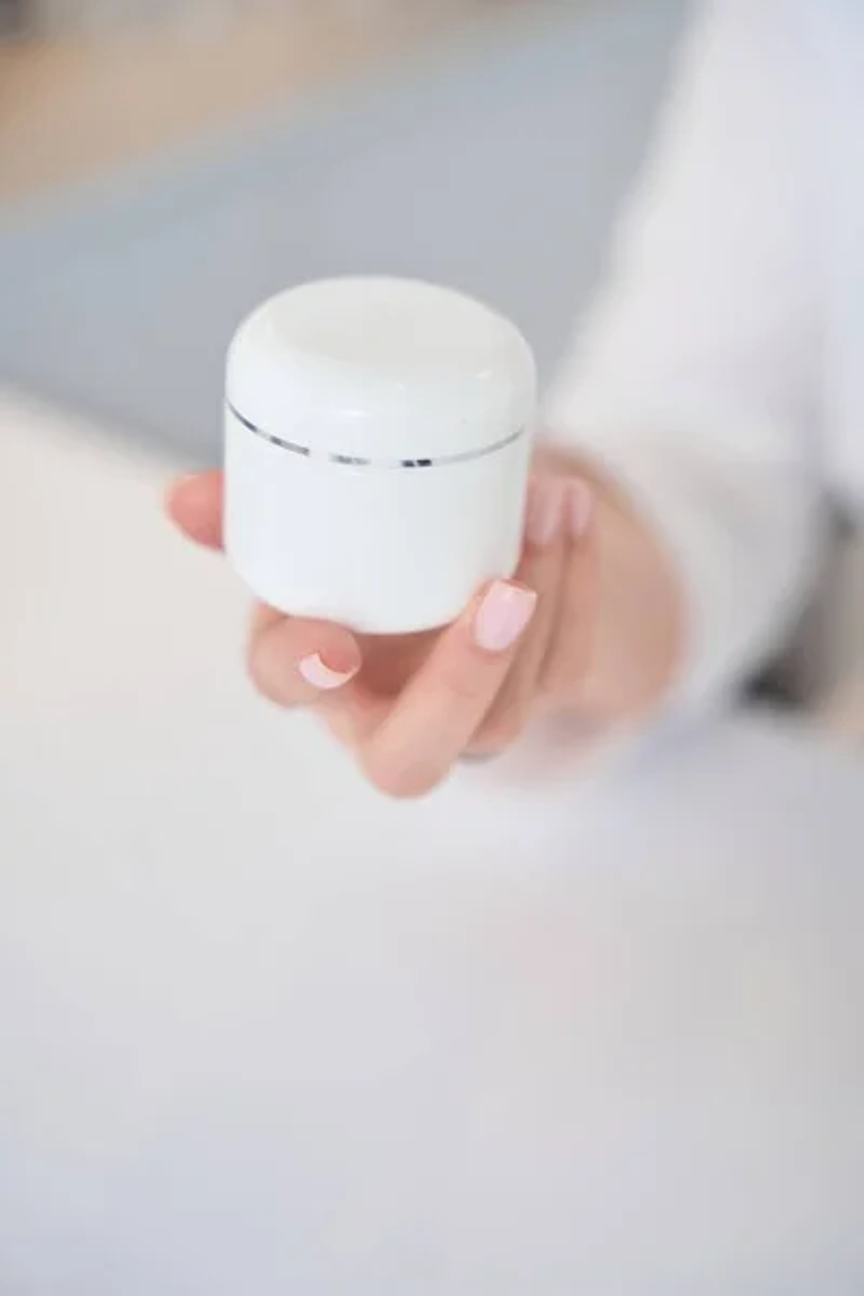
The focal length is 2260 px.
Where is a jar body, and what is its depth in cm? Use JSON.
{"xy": [372, 530], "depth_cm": 46.1}
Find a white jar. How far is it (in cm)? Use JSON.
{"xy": [376, 452], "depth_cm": 45.0}
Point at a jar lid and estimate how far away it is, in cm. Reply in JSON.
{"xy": [381, 372], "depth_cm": 45.0}
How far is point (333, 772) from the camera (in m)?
0.68
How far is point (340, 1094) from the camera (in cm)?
56.7
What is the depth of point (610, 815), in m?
0.66
